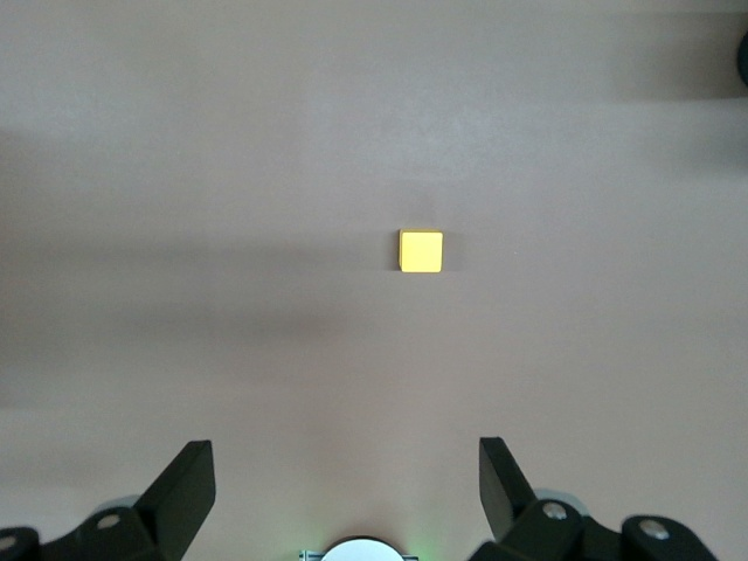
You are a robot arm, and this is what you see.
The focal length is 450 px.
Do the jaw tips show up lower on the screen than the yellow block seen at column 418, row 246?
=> Yes.
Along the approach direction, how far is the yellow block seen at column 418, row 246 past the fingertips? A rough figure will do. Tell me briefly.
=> 404 mm along the approach axis.
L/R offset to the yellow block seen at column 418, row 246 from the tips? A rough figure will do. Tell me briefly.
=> 66 mm right, roughly.
